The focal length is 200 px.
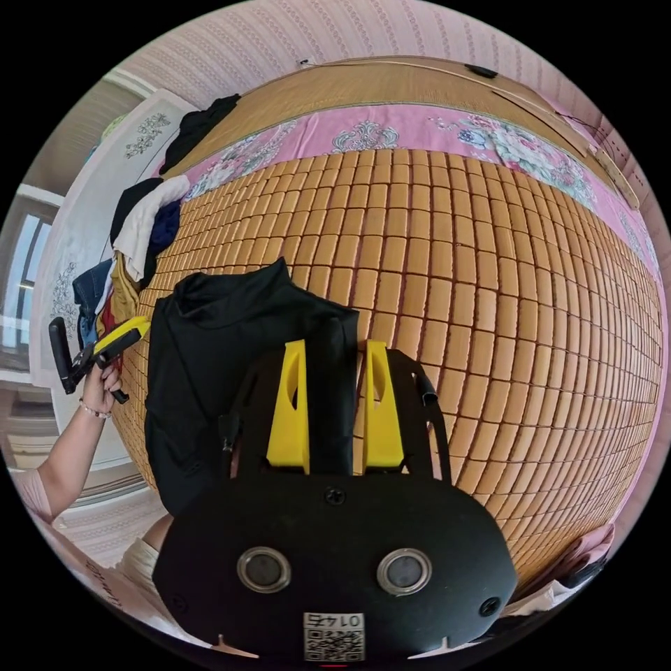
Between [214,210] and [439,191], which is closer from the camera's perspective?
[439,191]

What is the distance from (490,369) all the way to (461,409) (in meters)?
0.038

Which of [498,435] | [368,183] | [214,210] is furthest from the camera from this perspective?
[214,210]

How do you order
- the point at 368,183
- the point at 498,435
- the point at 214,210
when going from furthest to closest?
1. the point at 214,210
2. the point at 368,183
3. the point at 498,435

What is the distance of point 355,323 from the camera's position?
0.497ft

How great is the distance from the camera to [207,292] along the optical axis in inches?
8.03

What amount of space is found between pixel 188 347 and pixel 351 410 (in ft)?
0.759

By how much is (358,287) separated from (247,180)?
262 mm

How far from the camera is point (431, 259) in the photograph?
140 mm

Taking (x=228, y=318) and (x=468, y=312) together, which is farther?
(x=228, y=318)

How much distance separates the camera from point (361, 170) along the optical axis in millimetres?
166

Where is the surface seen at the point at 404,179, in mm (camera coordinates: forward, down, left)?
(151, -165, -69)

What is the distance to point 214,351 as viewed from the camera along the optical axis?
0.202 m

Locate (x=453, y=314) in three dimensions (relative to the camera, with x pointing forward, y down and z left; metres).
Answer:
(0.133, -0.021, -0.089)

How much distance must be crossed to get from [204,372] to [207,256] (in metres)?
0.157

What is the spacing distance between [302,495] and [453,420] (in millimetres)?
131

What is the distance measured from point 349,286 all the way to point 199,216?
329mm

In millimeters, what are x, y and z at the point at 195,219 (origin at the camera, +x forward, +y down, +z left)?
(259, -224, 258)

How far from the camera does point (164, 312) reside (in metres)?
0.243

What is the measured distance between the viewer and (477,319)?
5.02 inches

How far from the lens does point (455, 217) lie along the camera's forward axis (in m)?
0.135

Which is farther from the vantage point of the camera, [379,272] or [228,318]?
[228,318]

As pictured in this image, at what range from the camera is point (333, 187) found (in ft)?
0.575
